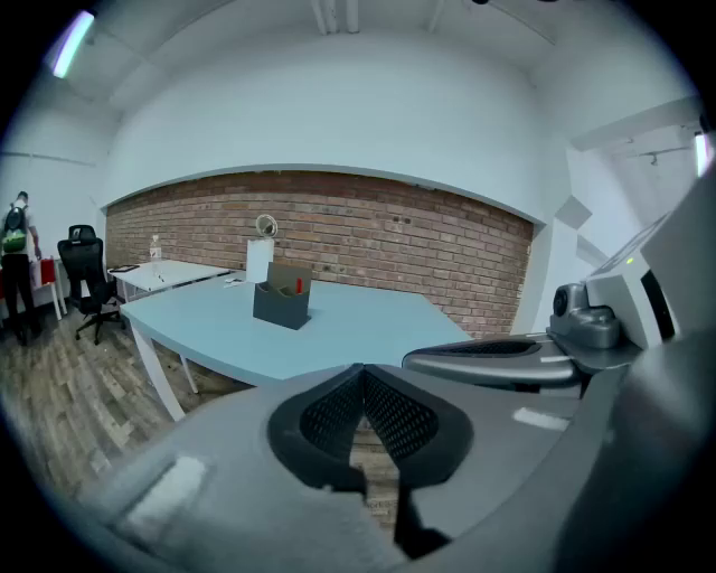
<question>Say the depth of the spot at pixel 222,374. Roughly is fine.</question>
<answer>Approx. 0.26 m.</answer>
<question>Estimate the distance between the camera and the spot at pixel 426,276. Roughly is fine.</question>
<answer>Approx. 1.01 m.</answer>
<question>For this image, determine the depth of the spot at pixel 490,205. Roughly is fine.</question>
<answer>Approx. 0.91 m.</answer>
